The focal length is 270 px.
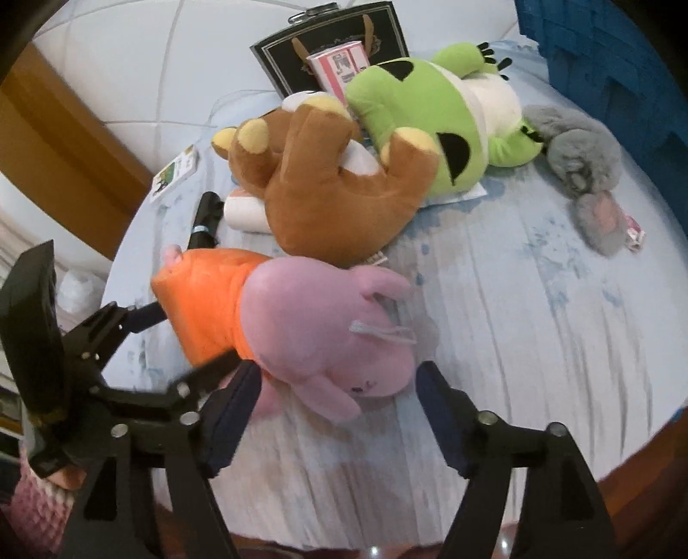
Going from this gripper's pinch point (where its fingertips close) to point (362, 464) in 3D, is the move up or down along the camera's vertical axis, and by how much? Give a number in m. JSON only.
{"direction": "down", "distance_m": 0.089}

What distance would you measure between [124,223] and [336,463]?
955mm

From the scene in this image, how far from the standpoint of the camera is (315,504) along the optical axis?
15.9cm

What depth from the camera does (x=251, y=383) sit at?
0.333ft

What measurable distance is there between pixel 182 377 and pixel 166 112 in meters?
0.813

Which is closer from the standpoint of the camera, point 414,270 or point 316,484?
point 316,484

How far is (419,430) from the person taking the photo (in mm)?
163

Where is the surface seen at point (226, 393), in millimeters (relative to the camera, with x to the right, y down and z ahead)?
(-42, 38, 88)

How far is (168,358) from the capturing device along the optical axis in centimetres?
27.6

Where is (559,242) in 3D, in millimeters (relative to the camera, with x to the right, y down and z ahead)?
(199, -46, 174)

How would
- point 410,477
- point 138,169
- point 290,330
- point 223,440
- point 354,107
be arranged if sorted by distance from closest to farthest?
point 223,440
point 290,330
point 410,477
point 354,107
point 138,169

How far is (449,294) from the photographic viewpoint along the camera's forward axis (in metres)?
0.197

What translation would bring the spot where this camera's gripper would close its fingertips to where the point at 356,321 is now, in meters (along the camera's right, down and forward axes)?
(0.008, -0.021, 0.015)

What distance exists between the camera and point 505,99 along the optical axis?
167 mm

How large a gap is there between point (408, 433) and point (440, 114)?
0.739ft

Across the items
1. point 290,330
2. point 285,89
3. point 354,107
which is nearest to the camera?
point 290,330

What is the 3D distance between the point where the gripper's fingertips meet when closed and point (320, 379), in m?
0.019

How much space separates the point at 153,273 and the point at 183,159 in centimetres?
32.3

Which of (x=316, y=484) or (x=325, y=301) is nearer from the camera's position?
(x=325, y=301)

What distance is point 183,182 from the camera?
1.622 ft

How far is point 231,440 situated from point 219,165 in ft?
1.705

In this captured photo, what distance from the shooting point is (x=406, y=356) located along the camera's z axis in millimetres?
163

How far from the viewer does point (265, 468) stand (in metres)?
0.184

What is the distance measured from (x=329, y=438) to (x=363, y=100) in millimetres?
261

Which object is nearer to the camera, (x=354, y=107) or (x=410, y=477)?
(x=410, y=477)

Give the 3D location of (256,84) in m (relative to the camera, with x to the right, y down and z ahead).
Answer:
(-0.221, -0.562, 0.529)

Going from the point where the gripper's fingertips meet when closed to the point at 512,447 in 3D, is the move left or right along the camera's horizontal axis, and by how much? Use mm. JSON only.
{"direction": "right", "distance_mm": 51}
